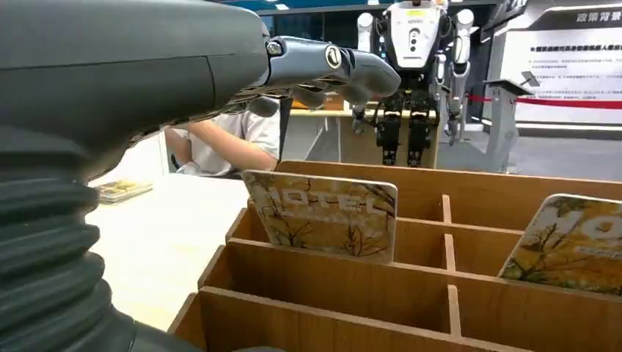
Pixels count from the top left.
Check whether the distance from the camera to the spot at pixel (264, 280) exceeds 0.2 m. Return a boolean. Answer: False
